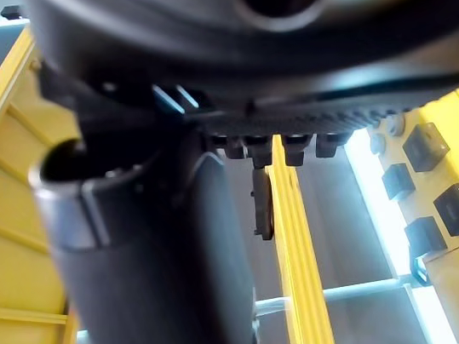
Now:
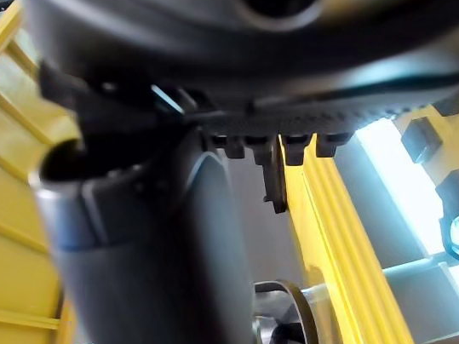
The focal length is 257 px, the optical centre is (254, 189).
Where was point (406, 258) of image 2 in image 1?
[378, 276]
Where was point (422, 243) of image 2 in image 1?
[393, 265]
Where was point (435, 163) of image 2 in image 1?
[407, 205]
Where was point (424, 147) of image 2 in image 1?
[399, 191]
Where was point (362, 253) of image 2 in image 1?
[321, 320]
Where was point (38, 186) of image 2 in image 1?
on the gripper
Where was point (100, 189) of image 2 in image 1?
on the gripper
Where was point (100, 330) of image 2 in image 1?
on the gripper
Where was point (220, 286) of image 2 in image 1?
on the gripper
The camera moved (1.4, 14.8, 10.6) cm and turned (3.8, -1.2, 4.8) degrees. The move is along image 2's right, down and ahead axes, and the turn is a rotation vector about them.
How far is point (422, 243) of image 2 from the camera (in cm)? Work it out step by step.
In image 1: (393, 265)
Lens distortion: small
Corrected for the turn = (393, 265) rotated by (-3.8, 1.2, -4.8) degrees = (410, 272)
Parallax in y = 272 - 243 = 29 px
Pixels from centre = 272 - 189 = 83 px
Depth = (focal length * move down - pixels from centre * move ahead) / parallax = (257 * 14.8 - 83 * 10.6) / 29 = (3803.6 - 879.8) / 29 = 2923.8 / 29 = 100.8 cm
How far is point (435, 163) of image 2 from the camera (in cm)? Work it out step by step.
In image 1: (407, 205)
Lens distortion: small
Corrected for the turn = (407, 205) rotated by (-3.8, 1.2, -4.8) degrees = (417, 209)
Parallax in y = 209 - 163 = 46 px
Pixels from centre = 209 - 189 = 20 px
Depth = (focal length * move down - pixels from centre * move ahead) / parallax = (257 * 14.8 - 20 * 10.6) / 46 = (3803.6 - 212) / 46 = 3591.6 / 46 = 78.1 cm
